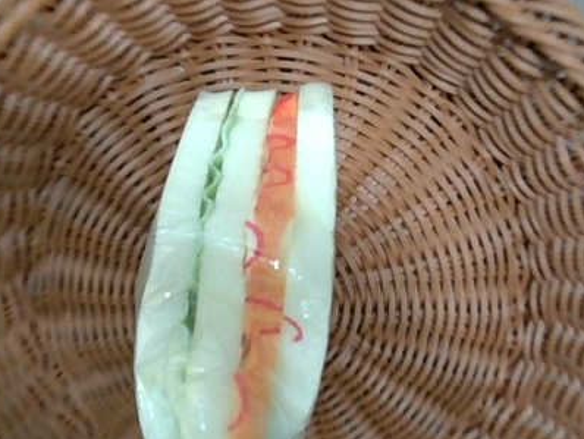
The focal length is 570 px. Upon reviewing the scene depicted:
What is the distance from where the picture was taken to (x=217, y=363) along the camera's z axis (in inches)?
5.34

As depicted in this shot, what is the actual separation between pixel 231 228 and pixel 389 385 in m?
0.138

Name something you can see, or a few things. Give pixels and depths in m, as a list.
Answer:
- sandwich (241, 345): 0.138 m

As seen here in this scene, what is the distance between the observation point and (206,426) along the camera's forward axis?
5.06 inches

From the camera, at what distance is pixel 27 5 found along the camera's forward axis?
0.189 m

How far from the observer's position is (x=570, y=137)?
8.02 inches

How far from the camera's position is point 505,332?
0.245 m

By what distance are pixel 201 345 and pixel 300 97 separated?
84 mm

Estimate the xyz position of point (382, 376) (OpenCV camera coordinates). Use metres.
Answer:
(0.041, 0.071, 0.254)

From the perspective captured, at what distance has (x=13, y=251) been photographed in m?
0.244

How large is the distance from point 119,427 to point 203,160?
158 mm

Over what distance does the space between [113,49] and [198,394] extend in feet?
0.478

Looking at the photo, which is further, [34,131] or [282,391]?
[34,131]

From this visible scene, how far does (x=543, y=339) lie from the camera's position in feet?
0.781

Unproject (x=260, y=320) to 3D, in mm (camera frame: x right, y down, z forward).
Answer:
(-8, 26, 142)

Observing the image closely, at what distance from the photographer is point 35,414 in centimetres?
24.7

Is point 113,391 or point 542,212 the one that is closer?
point 542,212

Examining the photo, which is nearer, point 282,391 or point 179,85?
point 282,391
